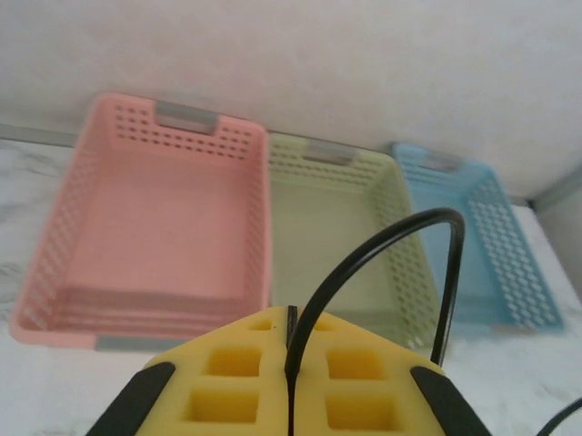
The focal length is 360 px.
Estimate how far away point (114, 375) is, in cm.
34.9
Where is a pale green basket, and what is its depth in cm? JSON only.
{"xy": [336, 194], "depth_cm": 57.0}
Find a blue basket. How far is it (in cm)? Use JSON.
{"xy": [504, 292], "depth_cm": 55.9}
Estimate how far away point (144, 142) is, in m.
0.48
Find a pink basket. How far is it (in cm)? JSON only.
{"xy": [155, 249], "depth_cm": 42.4}
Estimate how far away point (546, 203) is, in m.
0.76
